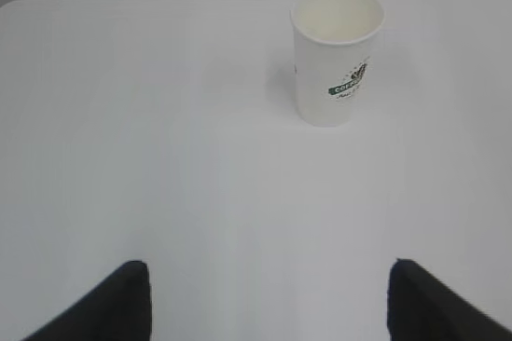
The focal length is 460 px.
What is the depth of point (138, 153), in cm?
45.6
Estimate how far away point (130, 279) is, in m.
0.103
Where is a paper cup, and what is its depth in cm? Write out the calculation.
Pixel: (337, 19)
Edges: (295, 42), (367, 67)
Size in the image = √((367 - 295)² + (67 - 42)²) = 76 px
Real size ≈ 7.3 cm
Depth = focal length × real size / size in the image = 460 × 7.3 / 76 = 44.2 cm
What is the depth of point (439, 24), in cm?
58.2
